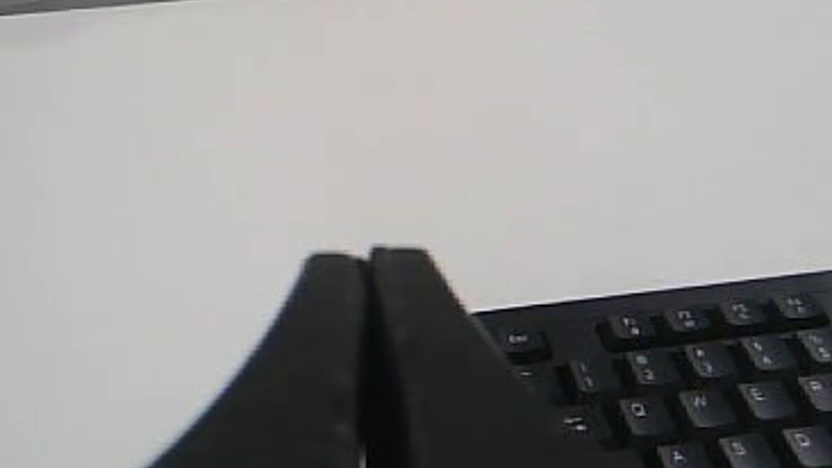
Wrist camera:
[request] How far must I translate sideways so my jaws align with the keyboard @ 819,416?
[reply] 13.5 centimeters to the right
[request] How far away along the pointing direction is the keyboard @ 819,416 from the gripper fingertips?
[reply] about 17.6 centimeters
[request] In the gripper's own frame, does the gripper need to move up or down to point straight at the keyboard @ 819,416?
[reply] down
